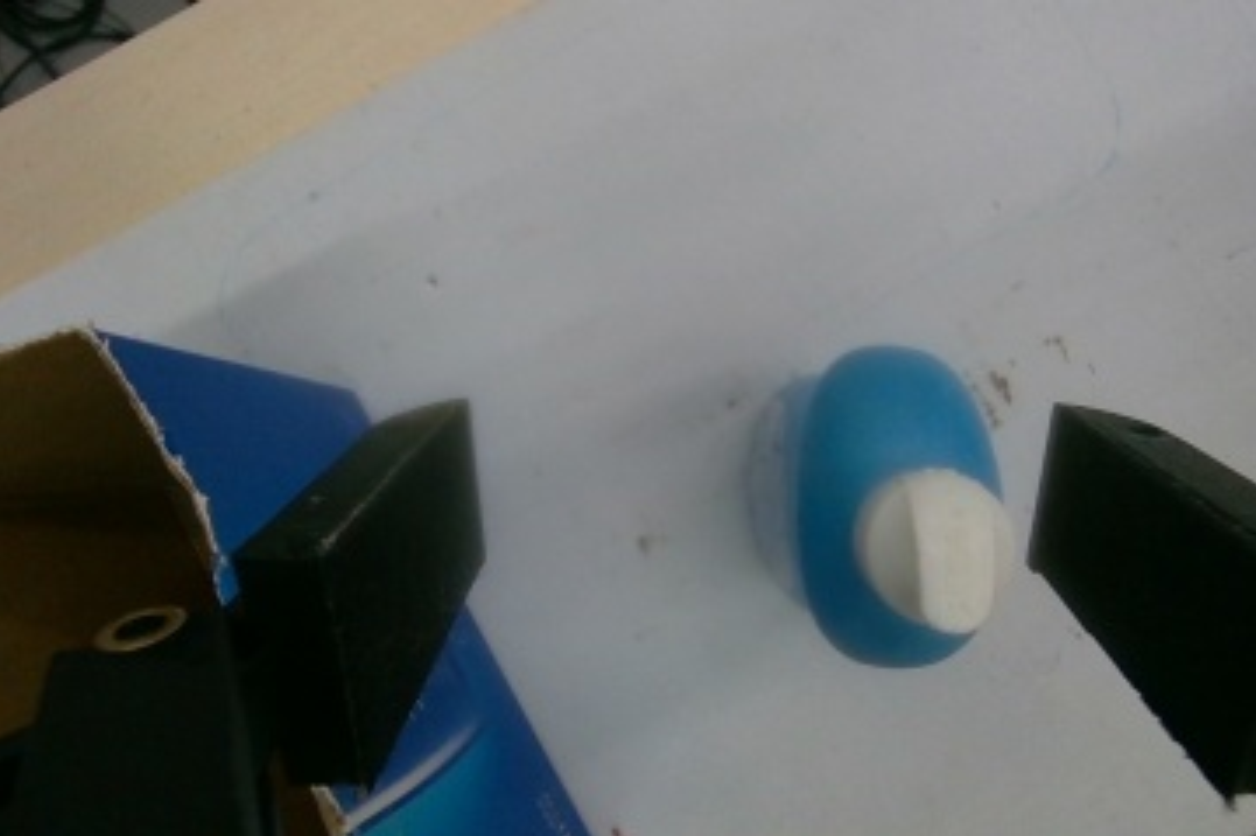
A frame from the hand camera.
Distance of the box at (127, 445) from the lens, in inches?
Answer:
approx. 10.9 in
Width across the white cap at (932, 519), please. Give it in inches.
Answer:
approx. 1.2 in
